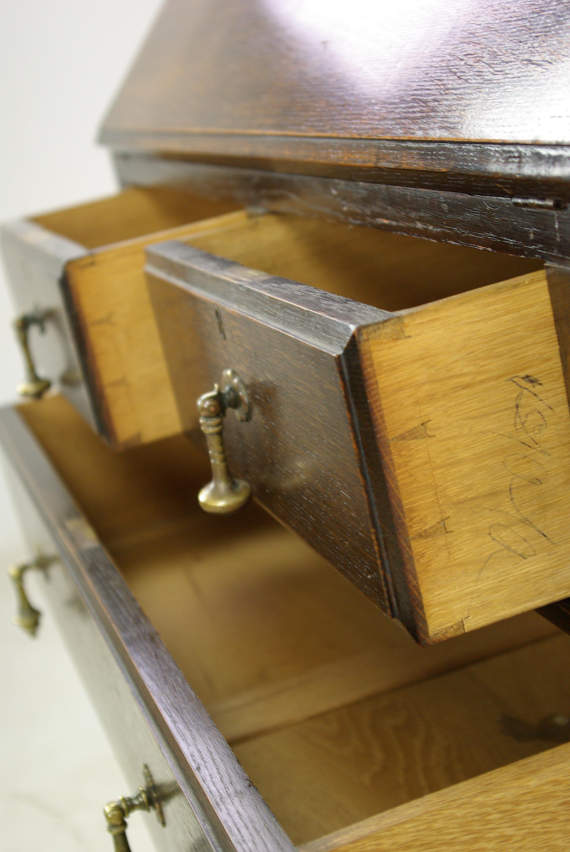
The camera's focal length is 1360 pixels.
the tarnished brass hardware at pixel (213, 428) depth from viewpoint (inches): 22
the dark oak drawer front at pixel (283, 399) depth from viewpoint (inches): 21
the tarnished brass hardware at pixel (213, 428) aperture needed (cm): 2
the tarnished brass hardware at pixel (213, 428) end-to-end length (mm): 61
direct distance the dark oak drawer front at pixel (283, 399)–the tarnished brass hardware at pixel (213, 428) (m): 0.04
